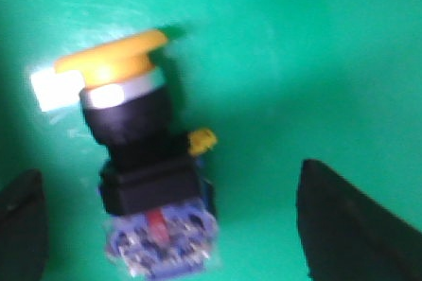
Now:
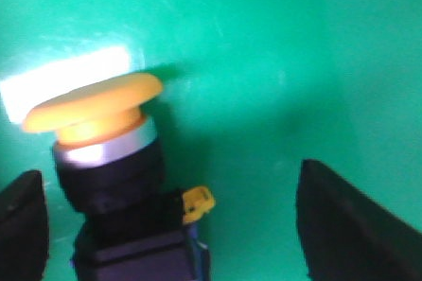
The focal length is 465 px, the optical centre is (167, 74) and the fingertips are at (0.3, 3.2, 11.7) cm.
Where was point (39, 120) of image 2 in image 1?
[66, 64]
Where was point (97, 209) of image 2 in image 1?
[117, 139]
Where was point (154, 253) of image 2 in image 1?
[166, 175]
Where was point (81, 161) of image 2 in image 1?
[102, 100]
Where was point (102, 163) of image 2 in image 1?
[119, 102]
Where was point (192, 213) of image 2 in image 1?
[197, 146]
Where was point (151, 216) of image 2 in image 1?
[162, 147]
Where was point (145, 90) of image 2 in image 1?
[152, 41]
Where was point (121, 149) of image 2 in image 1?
[135, 90]
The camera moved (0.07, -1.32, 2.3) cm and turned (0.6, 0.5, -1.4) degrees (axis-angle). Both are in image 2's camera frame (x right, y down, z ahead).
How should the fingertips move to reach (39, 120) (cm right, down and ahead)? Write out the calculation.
In image 1: (66, 64)
Lens distortion: small
With the camera's turn undone = (66, 64) rotated by (-0.6, -0.5, 1.4) degrees = (62, 66)
Parallax in y = 66 - 120 = -54 px
Pixels from centre = 66 - 74 = -8 px
Depth = (focal length * move down - pixels from centre * move ahead) / parallax = (465 * (-1.32) - (-8) * 2.3) / (-54) = (-613.8 - (-18.4)) / (-54) = -595.4 / (-54) = 11.0 cm
Right of the camera = (x - centre x) * depth / focal length = (39 - 167) * 11.0 / 465 = -3.0 cm
Down from the camera = (y - centre y) * depth / focal length = (120 - 74) * 11.0 / 465 = 1.1 cm
From the fingertips = (right, down, depth) - fingertips = (-3.0, 1.1, 11.0) - (0.3, 3.2, 11.7) = (-3.3, -2.1, -0.7) cm
Would the fingertips close on that exact spot? no
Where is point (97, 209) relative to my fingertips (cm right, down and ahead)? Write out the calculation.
In image 1: (117, 139)
Lens distortion: small
With the camera's turn undone = (117, 139) rotated by (-0.6, -0.5, 1.4) degrees = (111, 143)
Parallax in y = 143 - 209 = -66 px
Pixels from centre = 143 - 74 = 69 px
Depth = (focal length * move down - pixels from centre * move ahead) / parallax = (465 * (-1.32) - 69 * 2.3) / (-66) = (-613.8 - 158.7) / (-66) = -772.5 / (-66) = 11.7 cm
Right of the camera = (x - centre x) * depth / focal length = (97 - 167) * 11.7 / 465 = -1.8 cm
Down from the camera = (y - centre y) * depth / focal length = (209 - 74) * 11.7 / 465 = 3.4 cm
From the fingertips = (right, down, depth) - fingertips = (-1.8, 3.4, 11.7) - (0.3, 3.2, 11.7) = (-2.1, 0.2, 0.0) cm
Would the fingertips close on that exact spot? maybe
